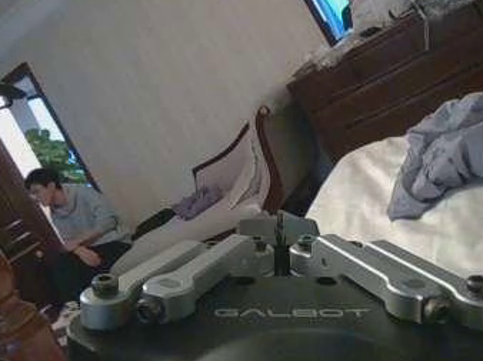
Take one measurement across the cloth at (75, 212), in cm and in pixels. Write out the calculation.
True span ≈ 45.9 cm
Edge pixels: (51, 209), (118, 219)
Apparent span = √((118 - 51)² + (219 - 209)²) = 68 px
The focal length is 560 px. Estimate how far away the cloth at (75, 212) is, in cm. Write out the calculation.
Distance from the camera = focal length × true span / apparent span = 560 × 45.9 / 68 = 378.0 cm
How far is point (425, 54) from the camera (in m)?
3.013
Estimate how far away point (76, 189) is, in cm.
389.7
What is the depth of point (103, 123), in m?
4.588
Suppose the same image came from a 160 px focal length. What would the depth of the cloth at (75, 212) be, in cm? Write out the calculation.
Distance from the camera = focal length × true span / apparent span = 160 × 45.9 / 68 = 108.0 cm
